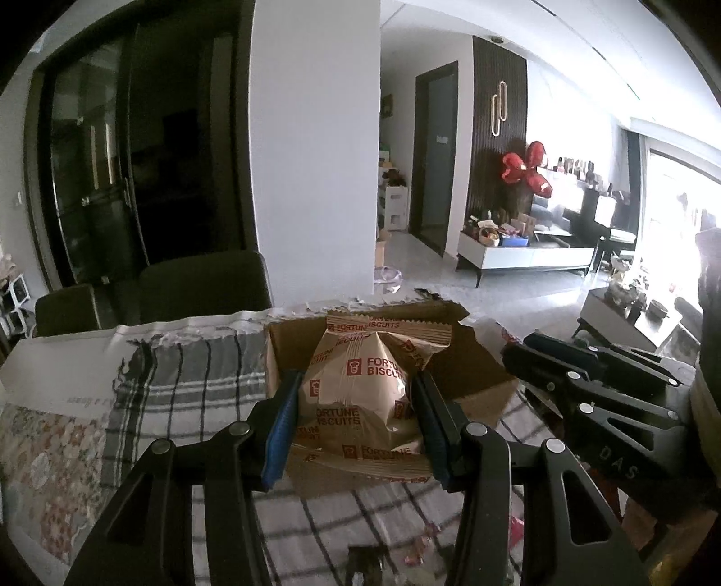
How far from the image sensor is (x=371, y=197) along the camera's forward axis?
4.200 ft

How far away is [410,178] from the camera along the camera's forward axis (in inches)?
125.22

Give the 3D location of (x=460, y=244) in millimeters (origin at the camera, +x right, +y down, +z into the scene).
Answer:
(932, -558, 2353)

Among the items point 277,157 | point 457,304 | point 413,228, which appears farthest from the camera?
point 413,228

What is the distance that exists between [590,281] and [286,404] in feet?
12.576

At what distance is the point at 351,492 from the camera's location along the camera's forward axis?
266 millimetres

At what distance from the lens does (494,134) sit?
72.34 inches

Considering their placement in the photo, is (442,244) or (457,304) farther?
(442,244)

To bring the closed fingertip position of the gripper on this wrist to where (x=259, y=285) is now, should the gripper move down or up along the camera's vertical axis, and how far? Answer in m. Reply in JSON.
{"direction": "up", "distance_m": 0.085}

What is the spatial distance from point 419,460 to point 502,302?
2269mm

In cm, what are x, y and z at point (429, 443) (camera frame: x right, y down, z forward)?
(2.5, 4.7, 8.5)

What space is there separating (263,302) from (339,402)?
1.869 feet

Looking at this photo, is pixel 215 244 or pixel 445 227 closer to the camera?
pixel 215 244

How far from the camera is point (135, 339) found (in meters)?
0.471

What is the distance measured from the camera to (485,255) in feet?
6.708

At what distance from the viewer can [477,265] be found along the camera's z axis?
7.067 ft

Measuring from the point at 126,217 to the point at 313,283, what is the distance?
1138 mm

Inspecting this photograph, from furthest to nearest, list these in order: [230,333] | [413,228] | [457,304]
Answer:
[413,228] > [230,333] > [457,304]

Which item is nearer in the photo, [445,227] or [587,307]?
[587,307]

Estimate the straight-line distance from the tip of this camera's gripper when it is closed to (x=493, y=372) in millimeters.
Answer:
190

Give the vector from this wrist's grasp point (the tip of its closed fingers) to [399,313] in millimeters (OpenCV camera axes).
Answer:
(49, -27, 192)

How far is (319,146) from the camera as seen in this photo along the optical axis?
3.558 feet

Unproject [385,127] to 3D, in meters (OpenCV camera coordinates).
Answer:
(0.420, -2.679, 3.511)

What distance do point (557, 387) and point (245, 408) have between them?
384 mm

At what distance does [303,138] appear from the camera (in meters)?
1.046

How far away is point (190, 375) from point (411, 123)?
3554mm

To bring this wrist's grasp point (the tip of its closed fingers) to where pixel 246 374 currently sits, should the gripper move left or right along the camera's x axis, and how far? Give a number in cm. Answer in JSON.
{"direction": "left", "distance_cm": 18.3}
